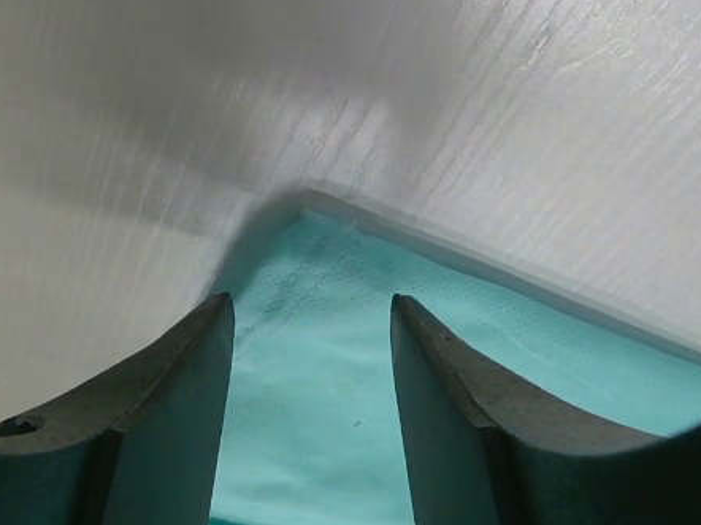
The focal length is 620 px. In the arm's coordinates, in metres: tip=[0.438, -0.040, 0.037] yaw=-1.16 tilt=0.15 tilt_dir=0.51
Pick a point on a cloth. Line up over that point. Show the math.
Cloth: pixel (310, 516)
Where the gripper would land: (310, 247)
Offset right in the image ≈ -0.002 m
Offset up in the image ≈ -0.153 m
Image right, in the arm's axes = (cos(yaw), sin(yaw)) = (cos(-1.16), sin(-1.16)) = (0.399, -0.917)
Image up, in the arm's axes = (-sin(yaw), cos(yaw)) = (0.917, 0.399)
Move = offset right * image right + offset up * image up = -0.002 * (0.399, -0.917) + (-0.153) * (0.917, 0.399) = (-0.141, -0.059) m
New position = tip + move = (0.438, -0.040) + (-0.141, -0.059) = (0.297, -0.099) m
Length of the move = sqrt((-0.141)^2 + (-0.059)^2) = 0.153 m
Lined up to begin with (within 0.02 m)? 0.153 >= 0.02, so no
